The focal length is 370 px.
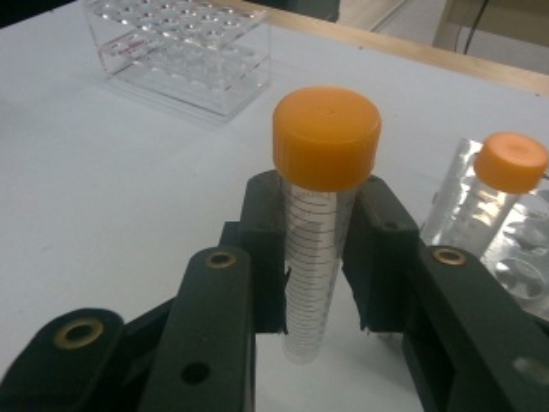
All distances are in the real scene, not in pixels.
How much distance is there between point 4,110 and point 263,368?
33.9 centimetres

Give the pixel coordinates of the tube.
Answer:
[313, 232]

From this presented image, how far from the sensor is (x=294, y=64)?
42.2 cm

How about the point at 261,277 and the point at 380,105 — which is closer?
the point at 261,277

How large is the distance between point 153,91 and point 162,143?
3.40 inches

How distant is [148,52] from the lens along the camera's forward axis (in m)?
0.348

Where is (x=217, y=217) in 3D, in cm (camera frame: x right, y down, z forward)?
(-4.1, 0.8, 26.7)

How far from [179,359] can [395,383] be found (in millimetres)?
175

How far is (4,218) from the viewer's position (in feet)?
0.863

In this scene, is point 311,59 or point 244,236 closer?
point 244,236

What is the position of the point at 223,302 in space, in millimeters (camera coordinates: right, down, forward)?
(-8, 16, 61)

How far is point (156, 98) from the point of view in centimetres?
37.1

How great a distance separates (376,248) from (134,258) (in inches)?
7.94

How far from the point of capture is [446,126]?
34.6cm

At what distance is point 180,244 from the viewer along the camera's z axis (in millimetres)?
251

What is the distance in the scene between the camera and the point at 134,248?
24.8 cm

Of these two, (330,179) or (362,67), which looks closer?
(330,179)

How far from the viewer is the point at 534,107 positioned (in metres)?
0.369
